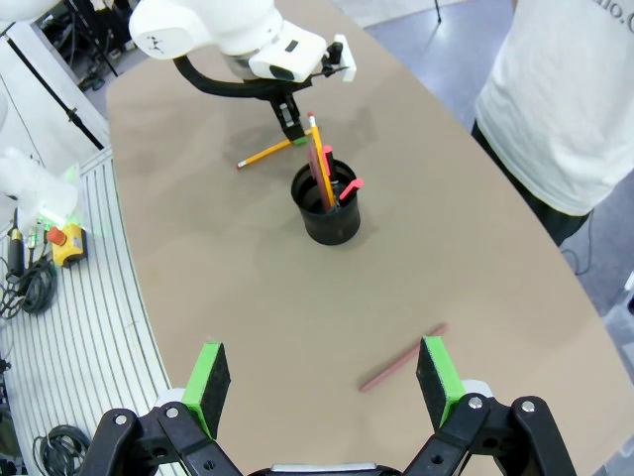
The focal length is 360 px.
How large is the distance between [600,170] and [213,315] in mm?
688

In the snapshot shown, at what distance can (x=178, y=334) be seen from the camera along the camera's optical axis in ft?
1.641

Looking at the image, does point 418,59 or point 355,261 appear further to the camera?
point 418,59

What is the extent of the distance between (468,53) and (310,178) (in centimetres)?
204.6

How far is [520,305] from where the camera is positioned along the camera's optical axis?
44.2 centimetres

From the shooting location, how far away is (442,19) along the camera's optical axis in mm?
2030

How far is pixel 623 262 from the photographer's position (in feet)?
4.091

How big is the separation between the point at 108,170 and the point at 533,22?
0.997 metres

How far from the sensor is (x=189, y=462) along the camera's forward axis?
0.078m

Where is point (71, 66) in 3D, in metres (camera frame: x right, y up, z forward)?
(-2.320, 1.707, 2.539)

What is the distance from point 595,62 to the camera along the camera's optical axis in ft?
1.158

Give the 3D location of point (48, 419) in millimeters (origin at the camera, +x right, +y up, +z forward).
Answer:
(-631, -406, 604)

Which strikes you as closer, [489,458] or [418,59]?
[489,458]

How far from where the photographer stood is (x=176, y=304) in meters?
0.518

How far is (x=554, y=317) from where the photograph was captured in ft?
1.399

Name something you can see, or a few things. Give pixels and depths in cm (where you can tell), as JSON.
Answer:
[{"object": "dark maroon pen", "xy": [401, 358], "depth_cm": 44.1}, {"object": "yellow-orange pencil", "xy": [263, 153], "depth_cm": 58.8}, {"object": "black mesh pen holder", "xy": [332, 212]}]

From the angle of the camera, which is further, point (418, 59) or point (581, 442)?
point (418, 59)

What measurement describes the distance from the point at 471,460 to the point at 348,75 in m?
0.534
